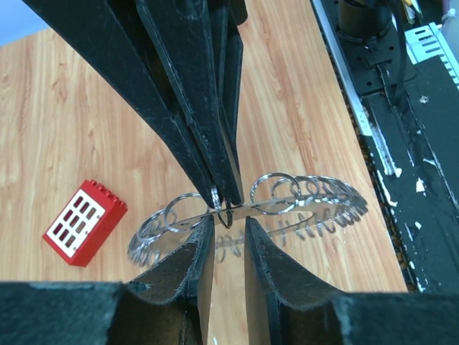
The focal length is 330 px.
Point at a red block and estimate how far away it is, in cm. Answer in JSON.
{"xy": [88, 218], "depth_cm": 42.0}
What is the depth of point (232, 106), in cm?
14.0
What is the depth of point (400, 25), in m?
0.402
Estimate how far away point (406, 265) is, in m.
0.347
